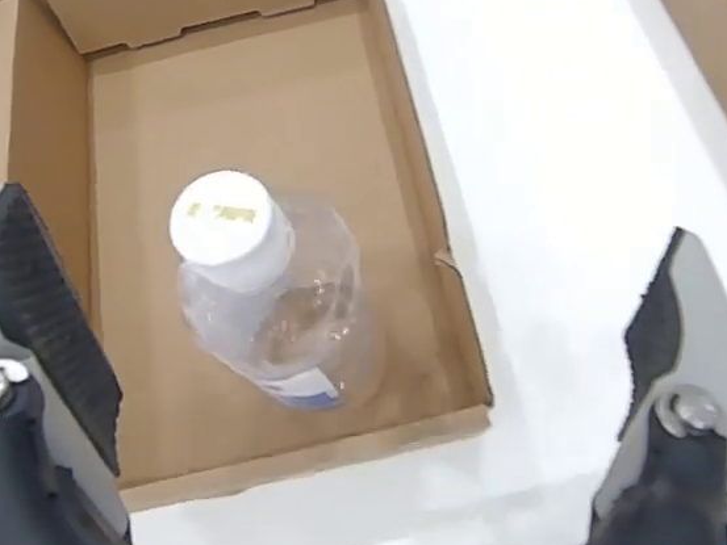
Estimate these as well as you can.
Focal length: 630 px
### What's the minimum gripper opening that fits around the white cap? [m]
0.028 m.

